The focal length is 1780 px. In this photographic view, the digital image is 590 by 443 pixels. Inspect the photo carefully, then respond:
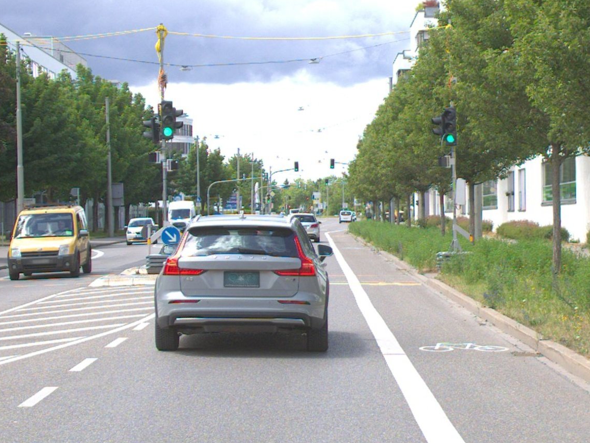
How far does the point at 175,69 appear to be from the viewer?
43184 millimetres

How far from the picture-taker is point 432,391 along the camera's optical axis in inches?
596

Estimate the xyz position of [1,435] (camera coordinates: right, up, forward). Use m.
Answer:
(-1.98, -1.43, 12.04)

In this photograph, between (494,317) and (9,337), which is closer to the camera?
(9,337)

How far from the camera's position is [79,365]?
17338mm

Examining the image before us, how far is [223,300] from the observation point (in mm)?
17906

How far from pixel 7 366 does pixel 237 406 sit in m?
4.33

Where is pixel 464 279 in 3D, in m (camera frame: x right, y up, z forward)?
(3.35, -1.14, 35.19)

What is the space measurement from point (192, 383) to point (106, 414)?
2.43m

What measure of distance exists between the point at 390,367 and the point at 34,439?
19.6ft

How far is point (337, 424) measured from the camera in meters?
12.8

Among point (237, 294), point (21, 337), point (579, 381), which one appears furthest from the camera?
point (21, 337)

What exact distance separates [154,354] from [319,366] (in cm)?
211

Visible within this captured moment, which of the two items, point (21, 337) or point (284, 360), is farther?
point (21, 337)

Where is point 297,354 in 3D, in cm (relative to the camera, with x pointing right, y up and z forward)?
(3, -140, 1876)

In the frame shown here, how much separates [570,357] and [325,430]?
5.98 metres

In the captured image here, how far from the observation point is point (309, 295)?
18.0 meters

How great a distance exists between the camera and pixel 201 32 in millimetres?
43326

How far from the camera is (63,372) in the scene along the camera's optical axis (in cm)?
1665

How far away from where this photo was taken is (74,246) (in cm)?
4463

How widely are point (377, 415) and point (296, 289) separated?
468cm

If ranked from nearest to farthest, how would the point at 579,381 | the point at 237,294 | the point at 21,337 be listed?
the point at 579,381, the point at 237,294, the point at 21,337
